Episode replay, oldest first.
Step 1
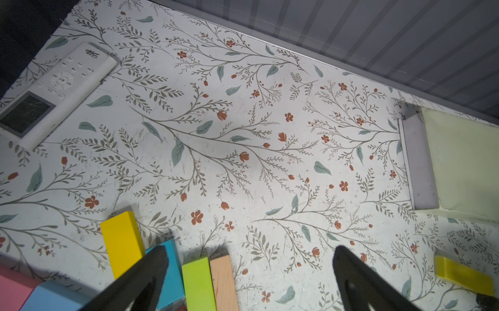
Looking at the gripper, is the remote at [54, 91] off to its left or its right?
left

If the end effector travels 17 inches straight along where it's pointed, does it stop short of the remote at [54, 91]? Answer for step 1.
no

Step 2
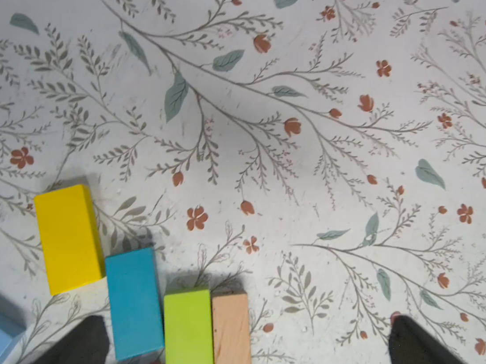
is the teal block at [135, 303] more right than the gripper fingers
no

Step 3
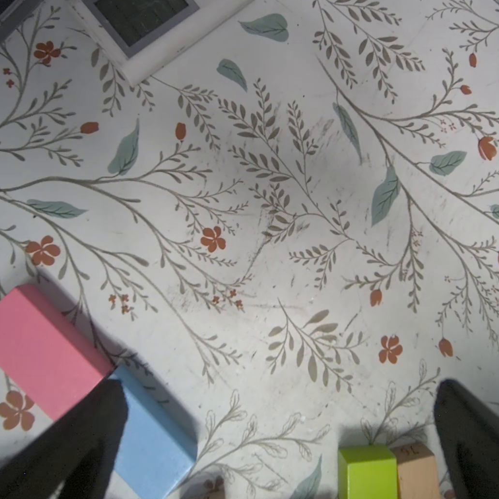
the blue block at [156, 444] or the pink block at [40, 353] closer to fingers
the blue block

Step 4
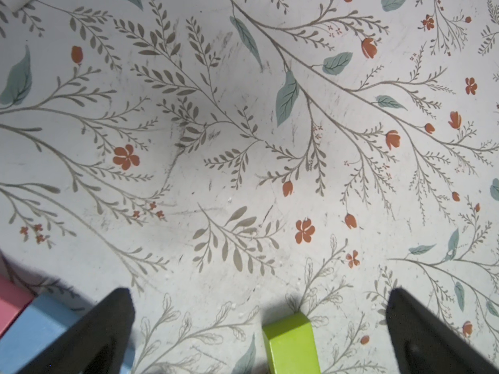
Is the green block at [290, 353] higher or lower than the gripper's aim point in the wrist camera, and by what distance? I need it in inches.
3.7 inches down

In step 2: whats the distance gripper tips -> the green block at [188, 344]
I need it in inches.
4.8 inches

